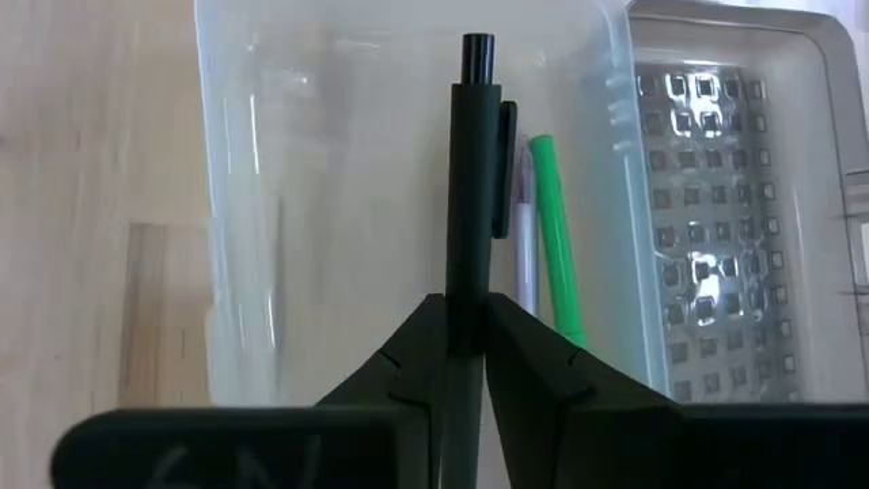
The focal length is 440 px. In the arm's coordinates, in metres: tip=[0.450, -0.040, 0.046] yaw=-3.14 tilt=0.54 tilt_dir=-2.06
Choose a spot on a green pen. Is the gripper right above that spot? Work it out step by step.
Green pen: at (556, 245)
Where the gripper would land: (475, 318)
Error right in the picture ≈ 0.049 m
Error up in the picture ≈ 0.023 m
Picture right, in the arm's axes = (cos(yaw), sin(yaw)) = (cos(-3.14), sin(-3.14)) = (-1.000, -0.002)
Picture up, in the arm's axes = (-sin(yaw), cos(yaw)) = (0.002, -1.000)
Move = error right × picture right + error up × picture up = 0.049 × (-1.000, -0.002) + 0.023 × (0.002, -1.000) = (-0.049, -0.023) m
Target = tip + move = (0.450, -0.040) + (-0.049, -0.023) = (0.401, -0.063) m
Distance to move = √((-0.049)² + (-0.023)²) = 0.054 m
Lined up (within 0.02 m)? 0.054 ≥ 0.02, so no
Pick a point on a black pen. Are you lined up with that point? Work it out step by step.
Black pen: at (470, 190)
Where the gripper would land: (475, 318)
Error right in the picture ≈ -0.005 m
Error up in the picture ≈ 0.029 m
Picture right, in the arm's axes = (cos(yaw), sin(yaw)) = (cos(-3.14), sin(-3.14)) = (-1.000, -0.002)
Picture up, in the arm's axes = (-sin(yaw), cos(yaw)) = (0.002, -1.000)
Move = error right × picture right + error up × picture up = -0.005 × (-1.000, -0.002) + 0.029 × (0.002, -1.000) = (0.005, -0.029) m
Target = tip + move = (0.450, -0.040) + (0.005, -0.029) = (0.455, -0.069) m
Distance to move = √(0.005² + (-0.029)²) = 0.029 m
Lined up (within 0.02 m)? 0.029 ≥ 0.02, so no
